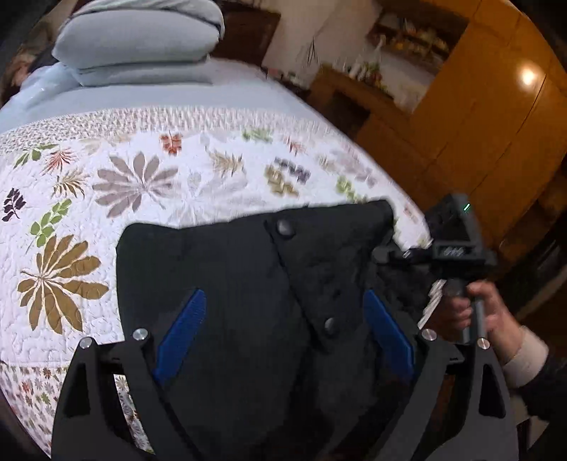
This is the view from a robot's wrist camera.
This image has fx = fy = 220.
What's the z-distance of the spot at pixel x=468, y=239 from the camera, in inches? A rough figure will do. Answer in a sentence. In this image, the depth of the spot at pixel x=468, y=239 is roughly 7 in.
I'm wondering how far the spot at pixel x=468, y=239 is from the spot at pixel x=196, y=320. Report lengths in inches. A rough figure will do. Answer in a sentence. The straight-line distance between the spot at pixel x=196, y=320 and the spot at pixel x=468, y=239 is 11 in.
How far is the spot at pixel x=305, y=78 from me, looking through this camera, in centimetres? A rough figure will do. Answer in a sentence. Seen from the camera, the spot at pixel x=305, y=78 lies at a depth of 196 cm.
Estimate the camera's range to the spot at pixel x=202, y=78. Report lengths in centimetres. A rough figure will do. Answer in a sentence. From the lens, the spot at pixel x=202, y=78 is about 70 cm away.
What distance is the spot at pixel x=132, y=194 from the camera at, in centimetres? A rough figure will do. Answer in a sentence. The spot at pixel x=132, y=194 appears at a camera distance of 28 cm.
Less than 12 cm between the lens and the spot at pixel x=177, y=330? yep
